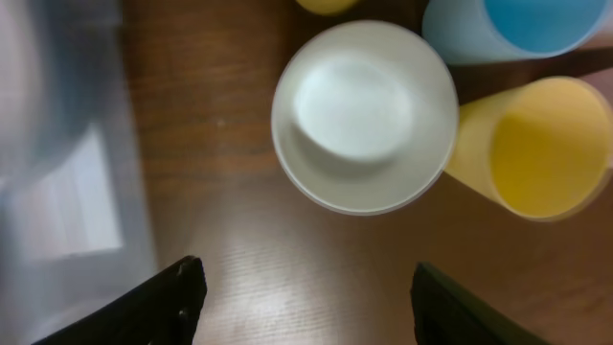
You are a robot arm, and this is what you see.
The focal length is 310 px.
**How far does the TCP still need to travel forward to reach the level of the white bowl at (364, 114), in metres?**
approximately 0.164m

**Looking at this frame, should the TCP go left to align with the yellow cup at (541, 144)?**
no

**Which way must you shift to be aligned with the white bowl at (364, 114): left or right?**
right

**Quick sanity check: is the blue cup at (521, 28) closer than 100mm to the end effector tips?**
no

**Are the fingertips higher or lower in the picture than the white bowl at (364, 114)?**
lower

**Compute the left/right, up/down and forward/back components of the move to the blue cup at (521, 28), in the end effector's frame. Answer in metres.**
right by 0.129m, up by 0.073m and forward by 0.131m

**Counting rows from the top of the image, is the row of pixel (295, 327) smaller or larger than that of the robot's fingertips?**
larger

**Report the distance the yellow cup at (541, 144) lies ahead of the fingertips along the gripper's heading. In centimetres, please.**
approximately 11.7cm

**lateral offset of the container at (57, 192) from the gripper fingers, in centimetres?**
left by 18.1cm

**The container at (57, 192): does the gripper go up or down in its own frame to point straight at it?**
down

